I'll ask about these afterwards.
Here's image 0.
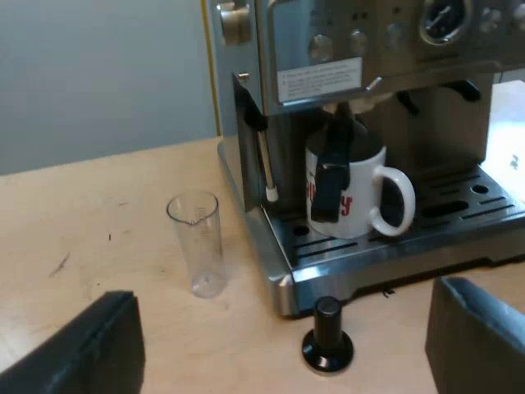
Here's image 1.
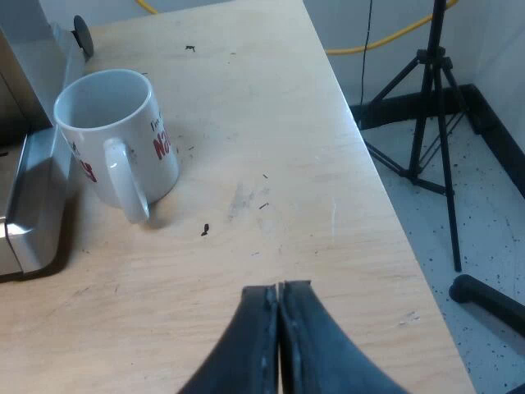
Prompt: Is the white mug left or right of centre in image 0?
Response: Right

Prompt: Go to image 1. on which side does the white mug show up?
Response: Left

